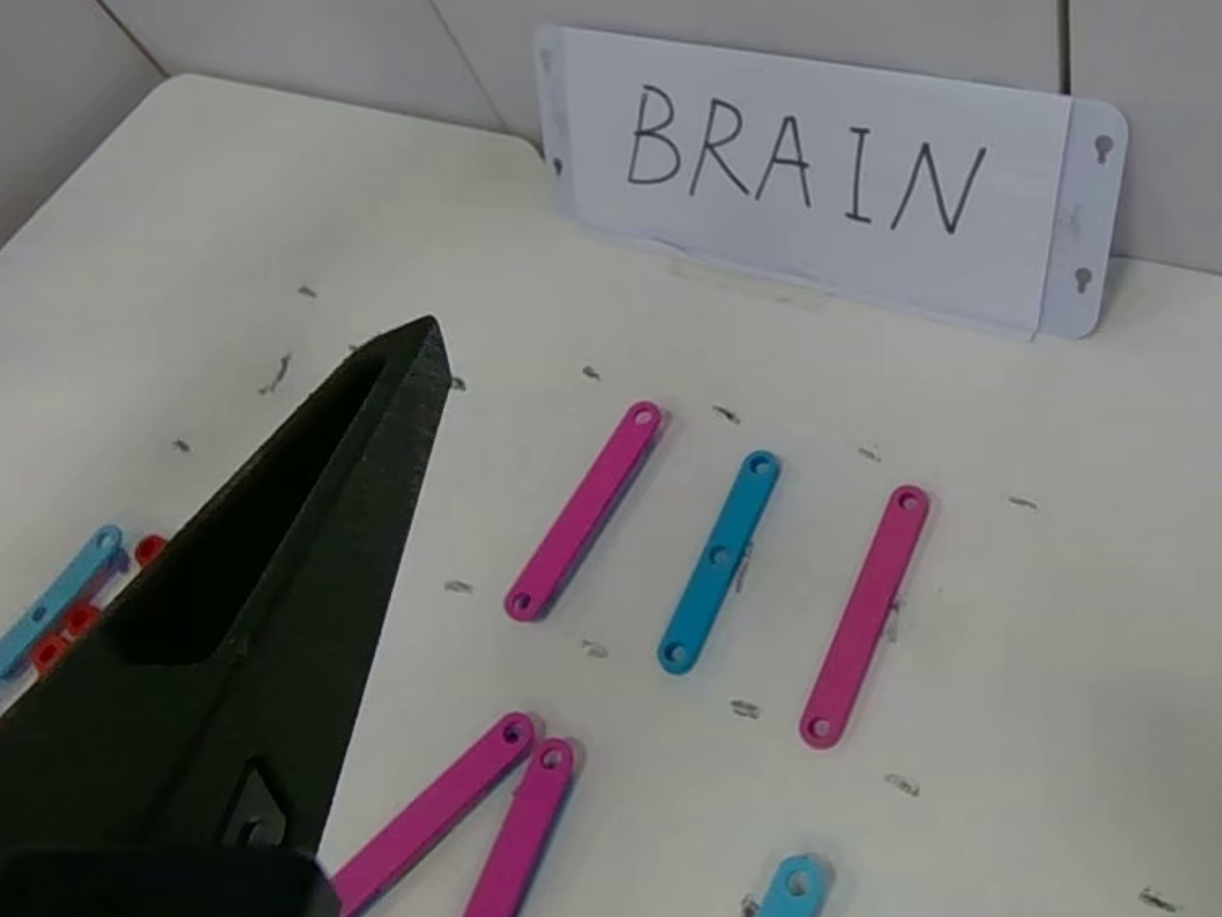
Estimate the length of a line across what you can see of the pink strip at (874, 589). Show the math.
Real size: about 12.9 cm
Edges: (813, 747), (914, 487)
Apparent size = sqrt((914 - 813)^2 + (747 - 487)^2) = 279 px
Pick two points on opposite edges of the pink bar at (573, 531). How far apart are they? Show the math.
Real size: about 13.1 cm
Edges: (517, 619), (654, 407)
Apparent size = sqrt((654 - 517)^2 + (619 - 407)^2) = 252 px
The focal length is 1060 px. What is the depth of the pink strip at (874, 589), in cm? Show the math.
Distance from the camera = focal length * real size / apparent size = 1060 * 12.9 / 279 = 49.0 cm
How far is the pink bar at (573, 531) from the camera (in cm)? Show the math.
Distance from the camera = focal length * real size / apparent size = 1060 * 13.1 / 252 = 55.1 cm
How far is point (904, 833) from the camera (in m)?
0.427
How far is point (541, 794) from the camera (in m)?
0.462
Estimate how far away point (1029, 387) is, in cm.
52.6
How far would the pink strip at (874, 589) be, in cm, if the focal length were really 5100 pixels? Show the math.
Distance from the camera = focal length * real size / apparent size = 5100 * 12.9 / 279 = 235.8 cm
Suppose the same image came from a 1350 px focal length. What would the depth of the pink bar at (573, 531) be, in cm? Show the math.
Distance from the camera = focal length * real size / apparent size = 1350 * 13.1 / 252 = 70.2 cm
